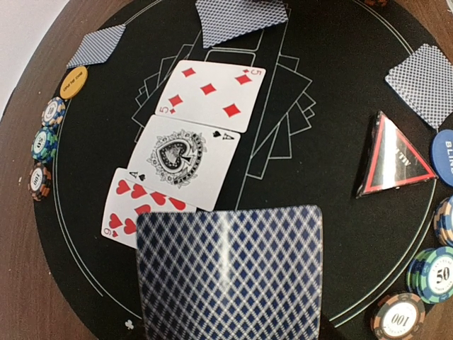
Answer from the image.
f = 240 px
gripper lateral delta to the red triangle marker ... right by 11.2 cm
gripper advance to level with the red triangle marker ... 6.7 cm
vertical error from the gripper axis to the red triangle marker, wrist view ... up by 3.7 cm
